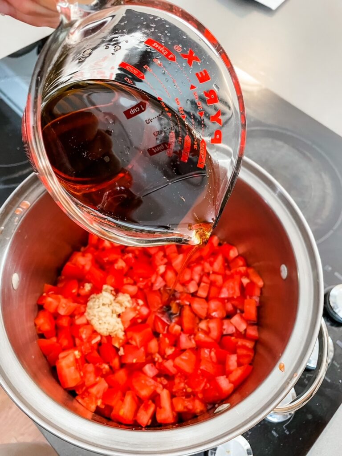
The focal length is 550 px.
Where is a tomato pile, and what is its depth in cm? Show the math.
Position in the image: (155, 327)
Edges: (38, 342), (255, 317)
Size in pixels = √((255 − 38)² + (342 − 317)²) = 218 px
Actual size ≈ 18.8 cm
Distance from the camera = focal length × actual size ÷ size in pixels = 550 × 18.8 ÷ 218 = 47.4 cm
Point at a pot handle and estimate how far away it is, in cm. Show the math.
Position in the image: (317, 379)
Edges: (292, 412), (324, 322)
Size in pixels = √((324 − 292)² + (412 − 322)²) = 96 px
Actual size ≈ 7.1 cm
Distance from the camera = focal length × actual size ÷ size in pixels = 550 × 7.1 ÷ 96 = 40.7 cm
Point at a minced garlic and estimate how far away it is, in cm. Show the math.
Position in the image: (107, 311)
Edges: (105, 335), (110, 286)
Size in pixels = √((110 − 105)² + (335 − 286)²) = 49 px
Actual size ≈ 4.2 cm
Distance from the camera = focal length × actual size ÷ size in pixels = 550 × 4.2 ÷ 49 = 47.1 cm
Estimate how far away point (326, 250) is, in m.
0.497
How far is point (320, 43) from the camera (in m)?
0.625
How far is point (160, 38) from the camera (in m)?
0.382
